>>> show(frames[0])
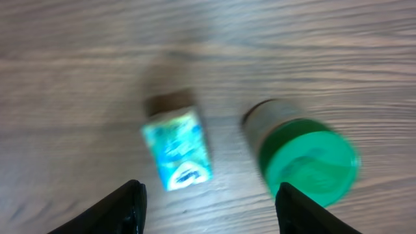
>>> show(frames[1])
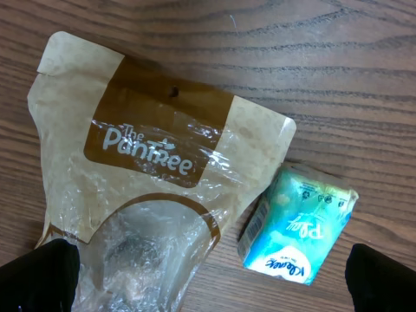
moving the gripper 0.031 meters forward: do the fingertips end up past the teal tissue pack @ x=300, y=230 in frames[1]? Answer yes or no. No
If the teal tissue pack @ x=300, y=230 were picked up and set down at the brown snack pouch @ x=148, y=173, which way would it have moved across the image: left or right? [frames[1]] left
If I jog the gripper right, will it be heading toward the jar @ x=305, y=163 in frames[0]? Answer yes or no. Yes
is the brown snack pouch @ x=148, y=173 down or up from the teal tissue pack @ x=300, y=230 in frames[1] up
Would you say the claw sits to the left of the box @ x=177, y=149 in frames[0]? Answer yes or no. No
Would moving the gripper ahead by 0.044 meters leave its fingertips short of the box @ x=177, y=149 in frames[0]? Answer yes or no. Yes
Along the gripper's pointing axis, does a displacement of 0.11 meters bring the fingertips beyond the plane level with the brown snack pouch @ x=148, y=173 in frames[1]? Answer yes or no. Yes
